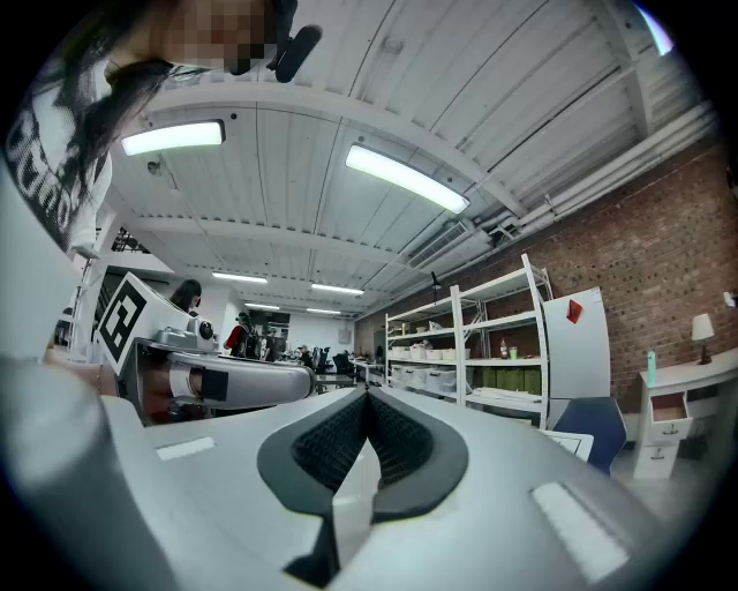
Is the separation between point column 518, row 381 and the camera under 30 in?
No.
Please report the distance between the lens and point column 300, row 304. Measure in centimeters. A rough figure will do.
Roughly 548 cm.
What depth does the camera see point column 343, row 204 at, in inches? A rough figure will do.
Roughly 78 in.
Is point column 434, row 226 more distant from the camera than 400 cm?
No.
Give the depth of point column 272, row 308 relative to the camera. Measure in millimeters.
Roughly 5466 mm.
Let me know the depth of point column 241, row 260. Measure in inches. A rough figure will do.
Roughly 126 in.
